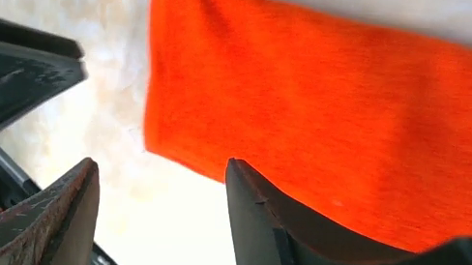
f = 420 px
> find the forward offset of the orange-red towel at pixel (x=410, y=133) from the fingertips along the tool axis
Roughly 4.3 cm.
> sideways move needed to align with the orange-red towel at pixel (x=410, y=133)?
Right: 12.0 cm.
